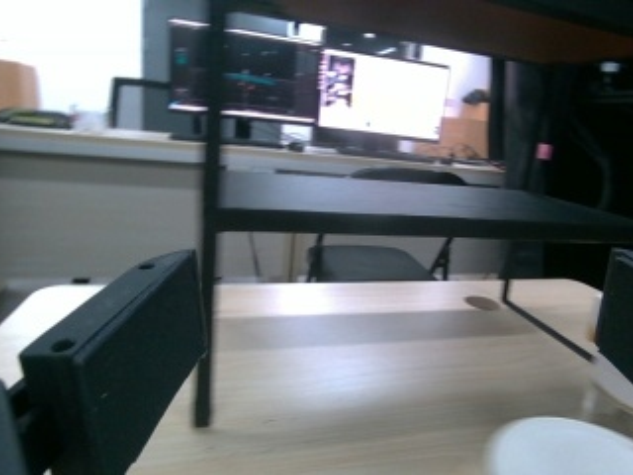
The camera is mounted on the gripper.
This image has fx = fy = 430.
**Question:** What's the distance from my viewpoint to the point at (319, 266), in centimetres? Reply in plain English.
**Answer:** The depth is 129 cm.

**Question:** From the point at (74, 129), how far is the point at (319, 266), in centimetres? Reply in plain English.
**Answer:** I'd say 91 cm.

**Question:** If you stretched a string from the point at (125, 210) straight to the point at (165, 210), how long would it be, in centimetres? Reply in plain English.
**Answer:** Around 12 cm, point to point.

**Question:** Could you estimate how far the point at (578, 157) is from the camera, in centimetres? Reply in plain English.
**Answer:** Its depth is about 145 cm.

